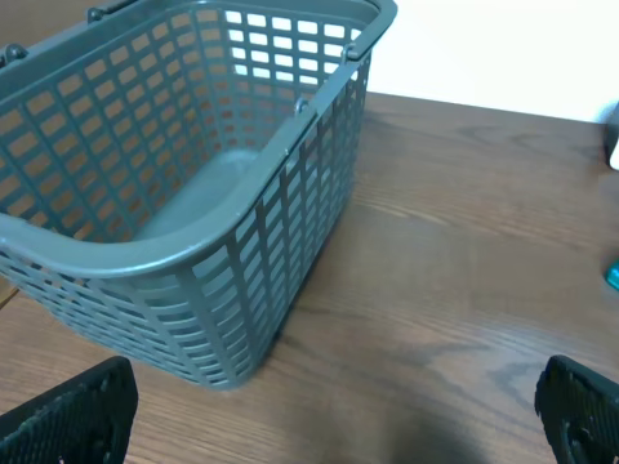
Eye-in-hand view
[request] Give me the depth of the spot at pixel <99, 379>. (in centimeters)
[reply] About 8.7 cm
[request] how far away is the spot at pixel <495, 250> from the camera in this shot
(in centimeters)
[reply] About 54.8 cm
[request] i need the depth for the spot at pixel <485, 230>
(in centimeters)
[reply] About 57.6 cm
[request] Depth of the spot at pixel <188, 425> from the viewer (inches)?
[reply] About 16.7 in
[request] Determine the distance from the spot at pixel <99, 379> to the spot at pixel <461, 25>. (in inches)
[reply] About 31.5 in
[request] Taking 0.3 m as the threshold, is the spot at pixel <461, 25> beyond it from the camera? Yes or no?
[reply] Yes
